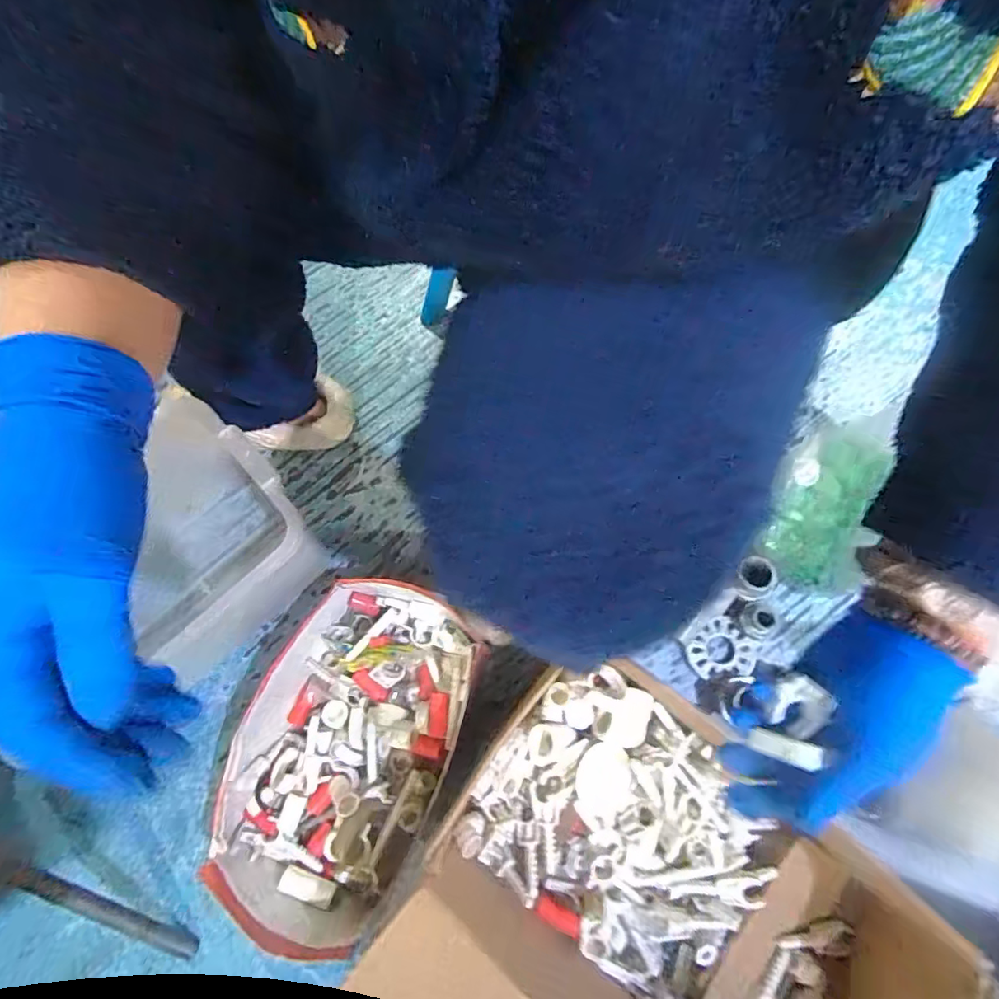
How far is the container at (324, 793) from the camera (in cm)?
58.6
